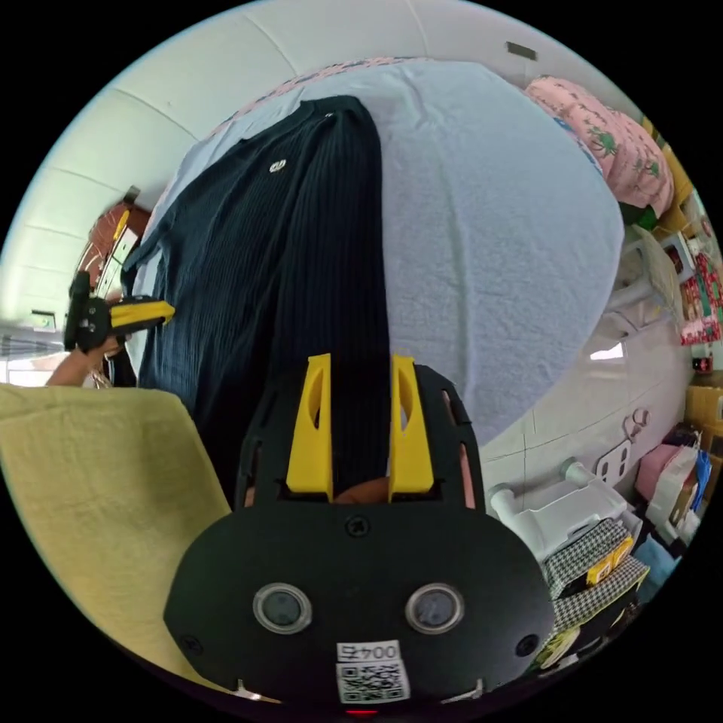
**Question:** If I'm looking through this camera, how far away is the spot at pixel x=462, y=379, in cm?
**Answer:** 18.5 centimeters

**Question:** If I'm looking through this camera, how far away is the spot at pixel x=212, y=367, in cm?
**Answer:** 25.6 centimeters

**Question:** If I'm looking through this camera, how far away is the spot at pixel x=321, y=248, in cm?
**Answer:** 20.7 centimeters

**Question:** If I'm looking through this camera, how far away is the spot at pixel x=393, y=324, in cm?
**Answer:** 20.3 centimeters

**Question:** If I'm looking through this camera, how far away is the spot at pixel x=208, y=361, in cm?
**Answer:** 25.9 centimeters

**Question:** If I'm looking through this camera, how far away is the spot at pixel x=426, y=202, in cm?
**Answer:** 19.1 centimeters

